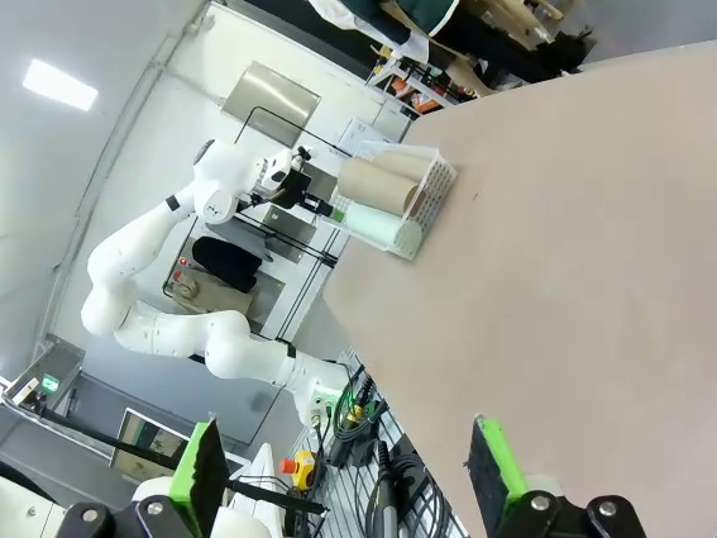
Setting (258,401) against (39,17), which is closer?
(39,17)

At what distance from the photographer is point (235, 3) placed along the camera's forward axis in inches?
154.90

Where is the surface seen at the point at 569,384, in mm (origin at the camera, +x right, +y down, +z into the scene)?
(204, 108, 401)

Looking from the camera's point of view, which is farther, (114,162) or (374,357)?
(114,162)

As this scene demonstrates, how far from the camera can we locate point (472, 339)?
1.906ft

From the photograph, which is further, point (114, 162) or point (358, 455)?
point (114, 162)

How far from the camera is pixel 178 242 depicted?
4164 mm

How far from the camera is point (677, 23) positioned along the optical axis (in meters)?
1.521

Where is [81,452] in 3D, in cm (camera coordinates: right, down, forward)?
(-222.9, 145.4, 301.3)

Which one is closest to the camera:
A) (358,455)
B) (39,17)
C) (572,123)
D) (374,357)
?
(572,123)

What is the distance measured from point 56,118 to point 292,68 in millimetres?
2313

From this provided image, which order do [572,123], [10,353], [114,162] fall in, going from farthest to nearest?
[114,162] → [10,353] → [572,123]

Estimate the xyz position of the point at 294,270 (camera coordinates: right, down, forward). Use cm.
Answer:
(-63.0, 1.0, 446.3)

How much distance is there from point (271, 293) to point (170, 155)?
1.693m

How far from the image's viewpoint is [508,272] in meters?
0.574

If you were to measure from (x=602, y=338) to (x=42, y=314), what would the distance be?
15.908 ft

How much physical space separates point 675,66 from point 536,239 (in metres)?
0.293

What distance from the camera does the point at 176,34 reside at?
3.788 metres

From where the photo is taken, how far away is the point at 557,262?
0.499 metres

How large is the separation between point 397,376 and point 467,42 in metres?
1.888

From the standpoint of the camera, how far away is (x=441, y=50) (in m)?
2.361

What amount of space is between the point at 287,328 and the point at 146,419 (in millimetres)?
3538

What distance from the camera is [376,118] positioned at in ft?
14.575
